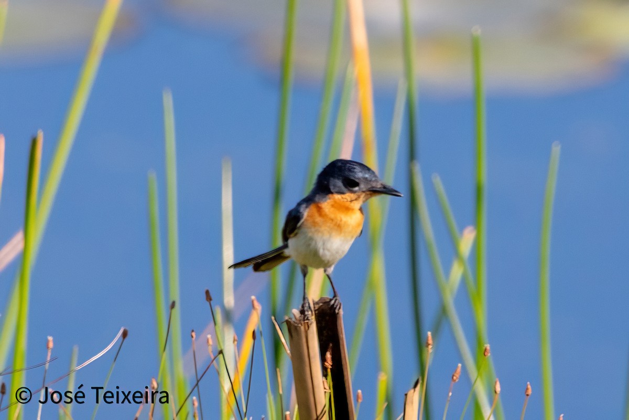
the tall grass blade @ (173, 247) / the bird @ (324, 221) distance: 86 millimeters.
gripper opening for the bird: 37 millimeters.
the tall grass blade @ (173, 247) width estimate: 6 millimeters.
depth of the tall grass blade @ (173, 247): 660 millimeters.
